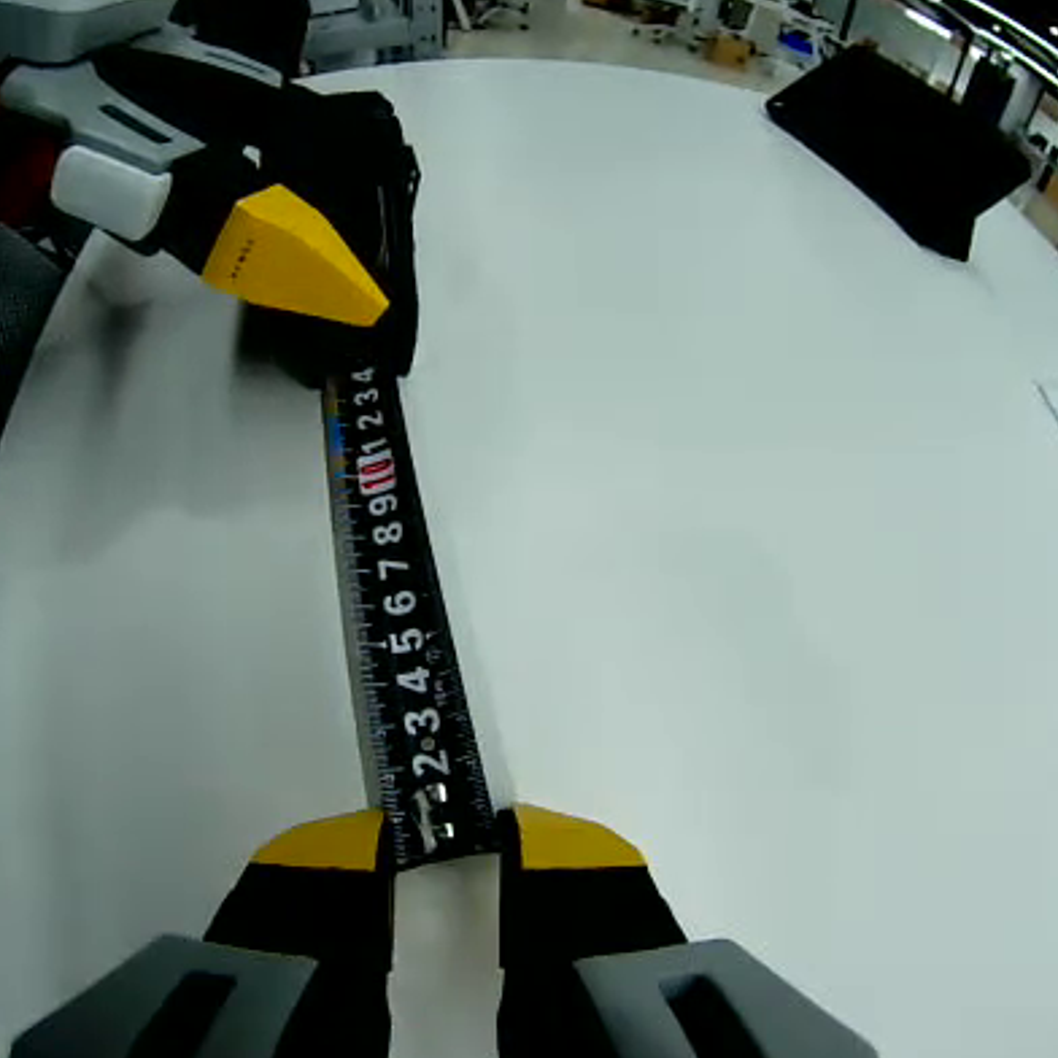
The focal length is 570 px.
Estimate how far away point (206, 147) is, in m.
0.126
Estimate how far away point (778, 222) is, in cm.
25.9
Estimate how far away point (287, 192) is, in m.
0.136
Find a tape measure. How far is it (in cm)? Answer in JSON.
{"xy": [408, 697], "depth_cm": 11.7}
